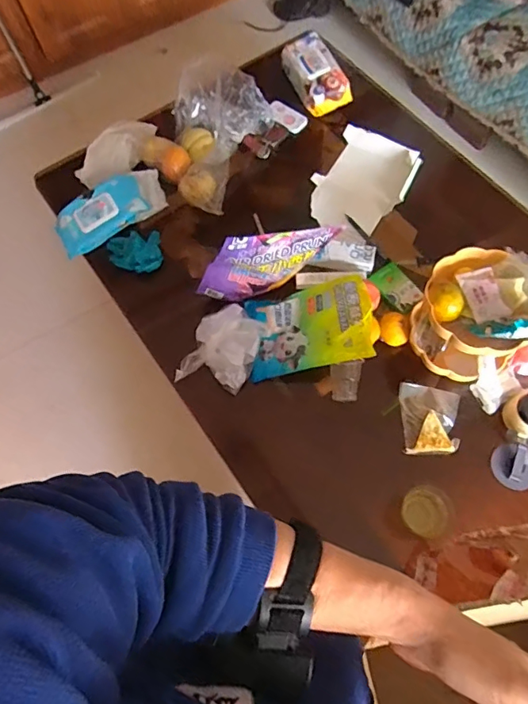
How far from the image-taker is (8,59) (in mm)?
1911

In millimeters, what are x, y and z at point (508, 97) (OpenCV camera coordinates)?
(787, -821, 1545)

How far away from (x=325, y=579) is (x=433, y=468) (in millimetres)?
1004

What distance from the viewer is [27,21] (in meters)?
1.855

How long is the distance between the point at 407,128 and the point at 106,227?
0.830 metres

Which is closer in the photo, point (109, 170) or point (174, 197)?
point (109, 170)

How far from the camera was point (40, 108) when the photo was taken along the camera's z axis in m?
2.087

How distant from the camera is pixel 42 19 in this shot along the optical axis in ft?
6.179

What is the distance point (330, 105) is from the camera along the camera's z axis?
127.3cm

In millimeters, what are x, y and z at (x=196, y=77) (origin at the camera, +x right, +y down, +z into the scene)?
(-169, -686, 1198)

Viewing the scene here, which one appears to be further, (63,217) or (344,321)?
(63,217)

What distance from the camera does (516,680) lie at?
29.9 cm

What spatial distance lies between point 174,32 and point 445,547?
2359 millimetres

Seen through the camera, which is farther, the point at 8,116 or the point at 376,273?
the point at 8,116

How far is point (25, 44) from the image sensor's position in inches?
75.07

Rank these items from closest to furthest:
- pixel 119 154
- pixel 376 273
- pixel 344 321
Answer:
pixel 344 321 → pixel 376 273 → pixel 119 154

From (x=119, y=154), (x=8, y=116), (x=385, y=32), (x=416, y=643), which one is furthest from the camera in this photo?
(x=8, y=116)

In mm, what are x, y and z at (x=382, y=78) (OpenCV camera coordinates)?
(520, -1197, 2104)

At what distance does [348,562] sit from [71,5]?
2330 millimetres

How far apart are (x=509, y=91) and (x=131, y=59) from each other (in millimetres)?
1607

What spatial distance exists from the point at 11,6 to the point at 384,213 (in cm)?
168.1

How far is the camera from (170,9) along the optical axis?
6.947 ft

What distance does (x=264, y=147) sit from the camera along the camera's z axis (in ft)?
4.161
